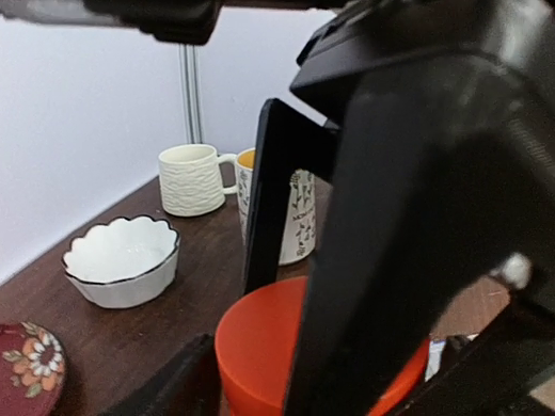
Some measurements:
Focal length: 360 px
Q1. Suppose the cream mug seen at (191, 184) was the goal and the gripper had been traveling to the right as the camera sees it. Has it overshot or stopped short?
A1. overshot

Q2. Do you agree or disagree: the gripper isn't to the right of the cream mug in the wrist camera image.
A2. disagree

